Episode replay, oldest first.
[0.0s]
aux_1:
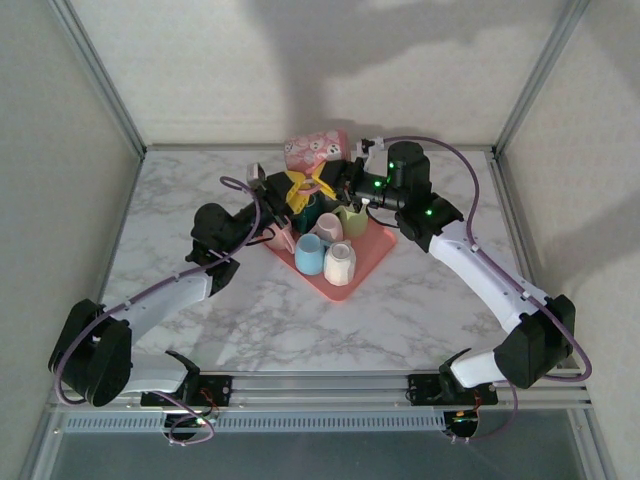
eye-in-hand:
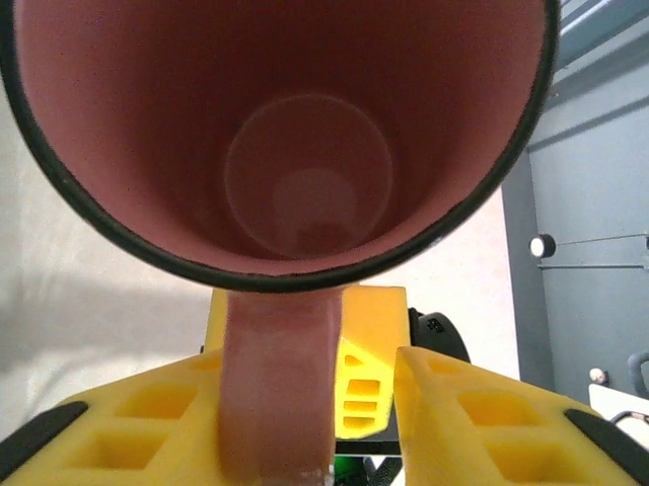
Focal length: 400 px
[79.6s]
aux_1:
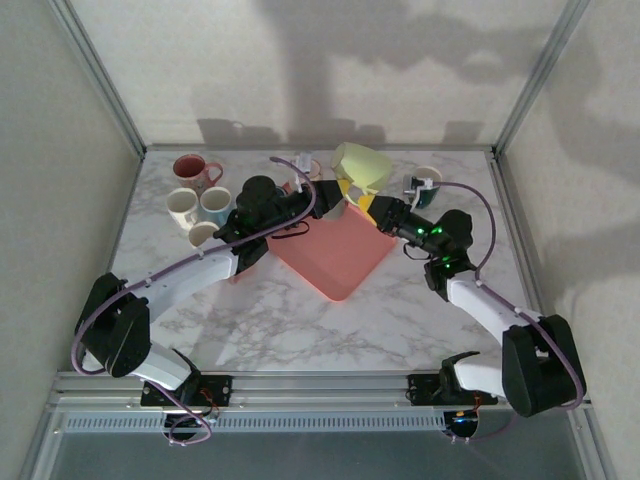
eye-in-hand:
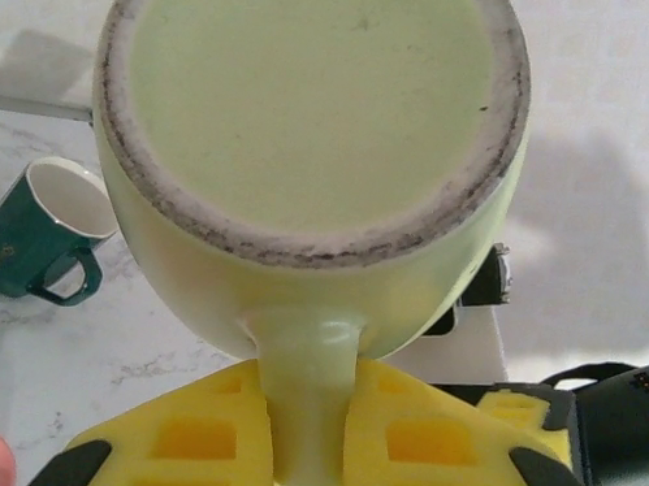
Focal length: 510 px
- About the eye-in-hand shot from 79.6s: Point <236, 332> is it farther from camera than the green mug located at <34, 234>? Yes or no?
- No
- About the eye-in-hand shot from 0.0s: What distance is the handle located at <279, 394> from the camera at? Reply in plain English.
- Depth: 6.1 cm.
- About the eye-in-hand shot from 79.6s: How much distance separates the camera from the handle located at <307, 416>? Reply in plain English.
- Estimated at 7.2 cm.
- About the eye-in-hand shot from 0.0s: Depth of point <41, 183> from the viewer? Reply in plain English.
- Around 64.1 cm.
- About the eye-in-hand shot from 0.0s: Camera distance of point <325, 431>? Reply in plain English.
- Roughly 6.1 cm.
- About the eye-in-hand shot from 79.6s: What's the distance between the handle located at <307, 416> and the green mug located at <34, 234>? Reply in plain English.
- 37.9 cm
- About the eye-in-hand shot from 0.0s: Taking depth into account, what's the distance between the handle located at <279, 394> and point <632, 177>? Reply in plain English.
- About 314.0 cm apart.
